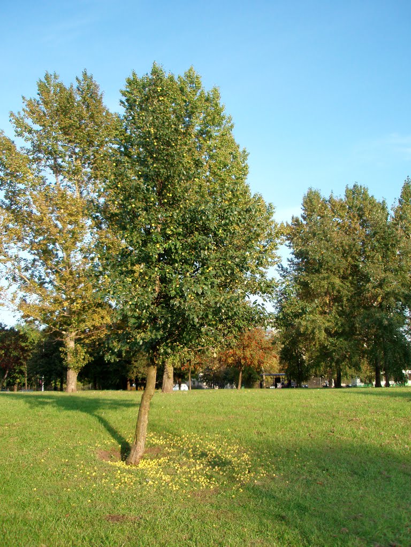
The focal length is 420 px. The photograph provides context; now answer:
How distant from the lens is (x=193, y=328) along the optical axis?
9922mm

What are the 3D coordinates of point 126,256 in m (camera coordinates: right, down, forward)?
(-1.99, -0.44, 10.48)

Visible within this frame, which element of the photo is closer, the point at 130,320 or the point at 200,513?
the point at 200,513

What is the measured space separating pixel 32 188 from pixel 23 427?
44.9 ft

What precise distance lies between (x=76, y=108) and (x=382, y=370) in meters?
32.3

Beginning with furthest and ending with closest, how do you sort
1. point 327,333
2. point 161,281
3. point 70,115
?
point 327,333, point 70,115, point 161,281

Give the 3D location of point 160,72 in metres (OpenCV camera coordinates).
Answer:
(-1.42, -6.38, 13.22)

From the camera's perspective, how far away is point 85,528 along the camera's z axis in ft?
20.4

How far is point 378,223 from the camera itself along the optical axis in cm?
3400

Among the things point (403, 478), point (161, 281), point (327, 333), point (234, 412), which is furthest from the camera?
point (327, 333)

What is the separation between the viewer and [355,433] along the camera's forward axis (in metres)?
12.2

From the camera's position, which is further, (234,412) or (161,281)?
(234,412)

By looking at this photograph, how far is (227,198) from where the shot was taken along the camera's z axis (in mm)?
10961

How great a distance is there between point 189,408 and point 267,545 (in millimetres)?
12248

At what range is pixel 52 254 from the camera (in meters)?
21.1

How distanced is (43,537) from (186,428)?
806 centimetres

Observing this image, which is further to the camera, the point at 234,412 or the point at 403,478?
the point at 234,412

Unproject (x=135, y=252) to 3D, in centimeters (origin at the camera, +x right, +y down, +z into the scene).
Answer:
(-175, -53, 1034)

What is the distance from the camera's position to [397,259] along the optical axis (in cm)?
3391

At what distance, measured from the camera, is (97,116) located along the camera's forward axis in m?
25.8

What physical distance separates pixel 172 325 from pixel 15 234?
15.0m

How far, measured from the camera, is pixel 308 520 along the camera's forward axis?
21.3ft

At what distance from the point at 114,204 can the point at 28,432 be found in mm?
7612
